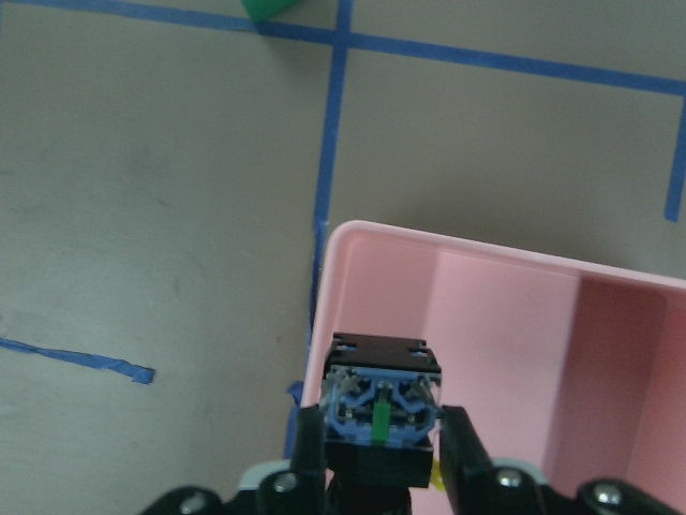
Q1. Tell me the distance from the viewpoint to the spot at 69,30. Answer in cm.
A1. 33.4

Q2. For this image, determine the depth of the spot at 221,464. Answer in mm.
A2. 357

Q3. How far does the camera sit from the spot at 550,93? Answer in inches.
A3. 13.0

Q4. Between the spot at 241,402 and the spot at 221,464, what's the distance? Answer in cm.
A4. 4.8

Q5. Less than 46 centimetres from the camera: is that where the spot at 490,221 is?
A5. yes

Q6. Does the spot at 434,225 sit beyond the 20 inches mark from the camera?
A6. no

